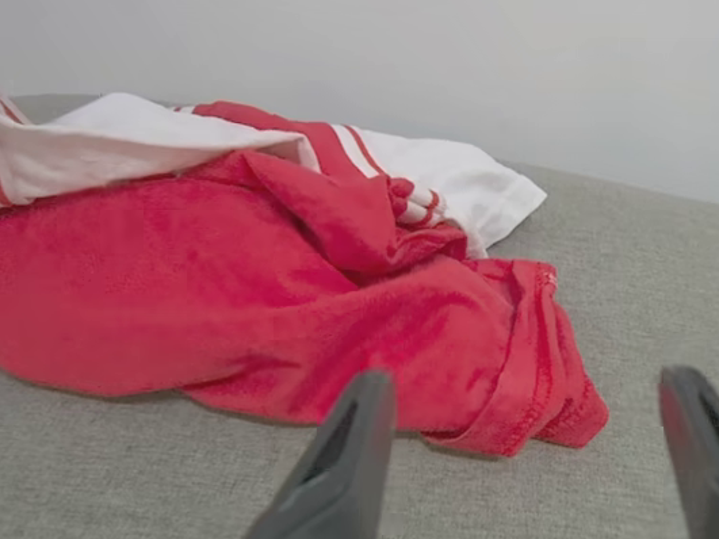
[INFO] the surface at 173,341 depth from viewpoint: 23cm
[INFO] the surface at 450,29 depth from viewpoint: 52cm
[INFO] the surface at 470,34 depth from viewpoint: 51cm
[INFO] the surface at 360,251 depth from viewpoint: 24cm
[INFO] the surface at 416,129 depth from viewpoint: 56cm
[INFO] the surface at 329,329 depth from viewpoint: 22cm
